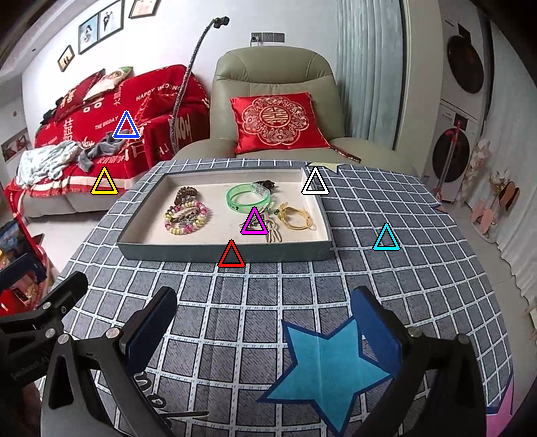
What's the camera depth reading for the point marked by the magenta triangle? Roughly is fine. Looks like 31 centimeters.
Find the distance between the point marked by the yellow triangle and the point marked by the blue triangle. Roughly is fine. Best guess: 66 centimeters.
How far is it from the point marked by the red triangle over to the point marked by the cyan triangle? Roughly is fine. Somewhere around 24 centimeters.
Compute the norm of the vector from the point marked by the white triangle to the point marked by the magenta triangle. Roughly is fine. Close to 19 centimeters.
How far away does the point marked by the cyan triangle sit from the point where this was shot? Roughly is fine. Maybe 29 centimeters.
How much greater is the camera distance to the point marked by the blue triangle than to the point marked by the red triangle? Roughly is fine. Looks like 97 centimeters.
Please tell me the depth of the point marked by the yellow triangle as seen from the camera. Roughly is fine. Roughly 89 centimeters.
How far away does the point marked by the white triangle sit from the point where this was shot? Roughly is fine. Roughly 42 centimeters.
